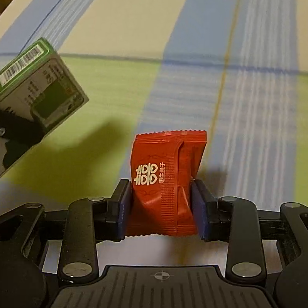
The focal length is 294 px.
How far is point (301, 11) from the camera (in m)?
0.305
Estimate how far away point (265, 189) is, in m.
0.208
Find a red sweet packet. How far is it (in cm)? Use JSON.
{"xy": [165, 183], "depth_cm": 12.1}
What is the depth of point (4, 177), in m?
0.268
